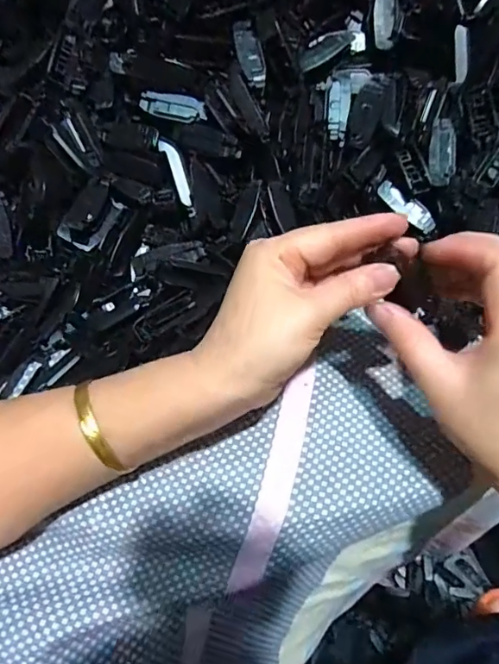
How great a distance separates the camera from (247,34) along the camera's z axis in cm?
33.0

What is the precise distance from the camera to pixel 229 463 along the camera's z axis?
30.7cm

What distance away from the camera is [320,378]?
336 mm

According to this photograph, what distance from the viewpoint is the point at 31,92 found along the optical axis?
369 millimetres

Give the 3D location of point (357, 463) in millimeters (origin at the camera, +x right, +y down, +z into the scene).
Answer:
(67, 81, 302)

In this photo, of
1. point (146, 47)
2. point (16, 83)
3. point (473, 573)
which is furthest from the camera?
point (473, 573)

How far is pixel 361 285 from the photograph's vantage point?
0.243m

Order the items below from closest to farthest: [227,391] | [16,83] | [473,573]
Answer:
[227,391], [16,83], [473,573]

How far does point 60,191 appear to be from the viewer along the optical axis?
35.0cm

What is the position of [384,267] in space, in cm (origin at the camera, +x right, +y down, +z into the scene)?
(6.8, -3.2, 24.5)

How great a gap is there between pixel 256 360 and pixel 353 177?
17.3 cm

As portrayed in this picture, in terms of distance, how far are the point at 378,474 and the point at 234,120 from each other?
24.7 cm

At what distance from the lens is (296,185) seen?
0.343m

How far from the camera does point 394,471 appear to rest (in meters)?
0.300

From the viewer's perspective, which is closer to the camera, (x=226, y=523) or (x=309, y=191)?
(x=226, y=523)

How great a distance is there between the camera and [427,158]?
13.52 inches

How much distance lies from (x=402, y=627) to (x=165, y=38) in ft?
3.394

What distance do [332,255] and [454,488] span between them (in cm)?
16.8

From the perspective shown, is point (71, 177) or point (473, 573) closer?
point (71, 177)

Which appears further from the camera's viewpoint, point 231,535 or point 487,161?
point 487,161

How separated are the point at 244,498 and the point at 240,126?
240 millimetres

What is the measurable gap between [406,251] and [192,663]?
0.992 feet

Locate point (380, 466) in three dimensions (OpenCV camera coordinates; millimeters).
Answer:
(81, 83, 301)
